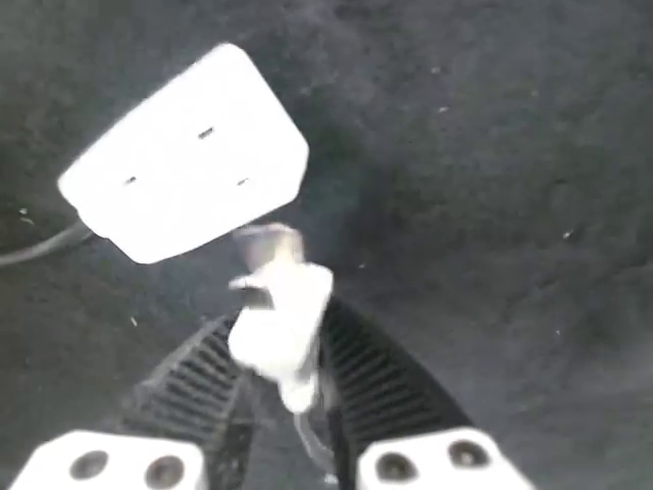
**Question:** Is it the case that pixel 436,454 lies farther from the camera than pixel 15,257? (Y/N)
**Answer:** N

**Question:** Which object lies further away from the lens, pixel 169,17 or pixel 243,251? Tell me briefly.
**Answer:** The farther one is pixel 243,251.

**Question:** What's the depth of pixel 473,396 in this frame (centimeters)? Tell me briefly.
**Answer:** Looks like 16 centimeters.

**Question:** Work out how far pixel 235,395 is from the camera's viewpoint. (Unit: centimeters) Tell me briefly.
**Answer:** Its depth is about 9 centimeters.

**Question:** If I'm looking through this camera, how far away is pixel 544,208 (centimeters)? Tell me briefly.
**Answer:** Depth: 11 centimeters.

